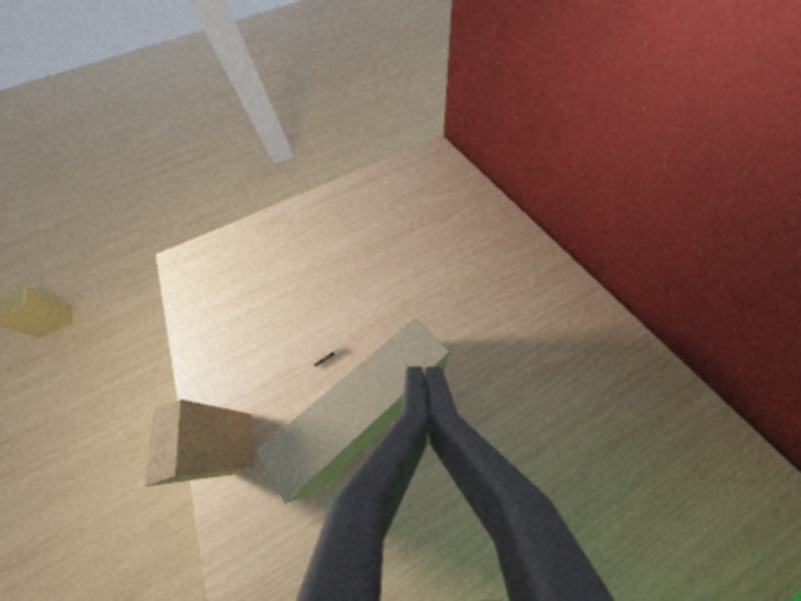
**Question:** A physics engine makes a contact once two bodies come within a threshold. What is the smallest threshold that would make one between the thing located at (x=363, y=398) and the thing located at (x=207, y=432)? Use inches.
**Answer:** ~2.4 inches.

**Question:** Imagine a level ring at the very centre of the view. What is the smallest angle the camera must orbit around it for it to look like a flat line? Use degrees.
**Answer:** ~62 degrees.

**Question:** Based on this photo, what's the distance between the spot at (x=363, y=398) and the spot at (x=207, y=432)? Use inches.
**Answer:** ~7.8 inches.

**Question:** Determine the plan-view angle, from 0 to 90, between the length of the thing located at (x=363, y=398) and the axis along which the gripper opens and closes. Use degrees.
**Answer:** ~41 degrees.

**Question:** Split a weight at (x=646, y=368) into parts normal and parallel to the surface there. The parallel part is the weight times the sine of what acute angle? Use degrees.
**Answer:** ~0 degrees.

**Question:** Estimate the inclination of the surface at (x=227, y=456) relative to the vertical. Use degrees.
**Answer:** ~0 degrees.

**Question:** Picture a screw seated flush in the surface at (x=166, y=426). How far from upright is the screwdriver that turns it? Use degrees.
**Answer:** ~0 degrees.

